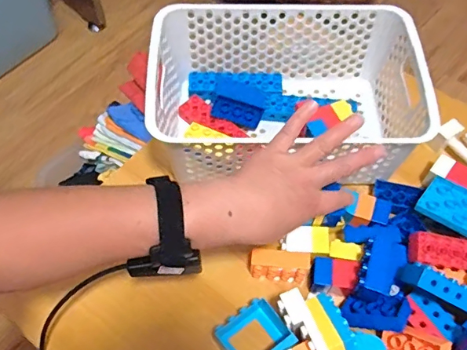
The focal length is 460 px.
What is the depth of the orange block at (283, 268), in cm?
51.1
